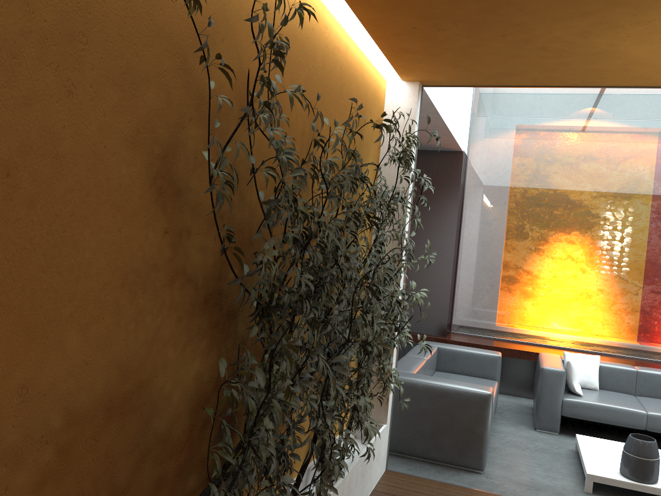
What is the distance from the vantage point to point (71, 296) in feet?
4.94

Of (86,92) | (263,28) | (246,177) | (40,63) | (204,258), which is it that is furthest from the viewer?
(246,177)

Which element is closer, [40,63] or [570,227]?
[40,63]

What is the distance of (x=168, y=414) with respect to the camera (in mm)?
1990

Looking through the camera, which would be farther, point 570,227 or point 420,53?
point 570,227

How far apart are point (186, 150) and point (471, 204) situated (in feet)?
20.6

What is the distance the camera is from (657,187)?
7.02m

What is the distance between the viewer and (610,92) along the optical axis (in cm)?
719

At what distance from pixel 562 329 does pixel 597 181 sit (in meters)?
1.94

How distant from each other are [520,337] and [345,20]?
505 cm

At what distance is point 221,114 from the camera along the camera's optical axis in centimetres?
213

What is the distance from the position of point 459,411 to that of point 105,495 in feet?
11.2

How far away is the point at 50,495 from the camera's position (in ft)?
4.92

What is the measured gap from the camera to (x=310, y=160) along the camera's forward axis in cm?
223

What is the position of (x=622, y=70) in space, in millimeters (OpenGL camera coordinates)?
(1843, 1122, -3612)

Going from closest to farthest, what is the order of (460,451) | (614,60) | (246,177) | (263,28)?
1. (263,28)
2. (246,177)
3. (614,60)
4. (460,451)

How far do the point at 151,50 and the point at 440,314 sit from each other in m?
6.17

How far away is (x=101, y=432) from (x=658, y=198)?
7.20 m

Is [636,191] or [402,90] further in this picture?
[636,191]

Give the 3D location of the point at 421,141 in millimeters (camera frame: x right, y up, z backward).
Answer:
(1083, 1275, -6833)

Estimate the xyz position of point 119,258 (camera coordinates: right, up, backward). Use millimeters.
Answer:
(-616, -29, -1669)

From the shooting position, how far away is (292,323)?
7.73 feet

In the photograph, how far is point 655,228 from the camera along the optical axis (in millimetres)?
7022
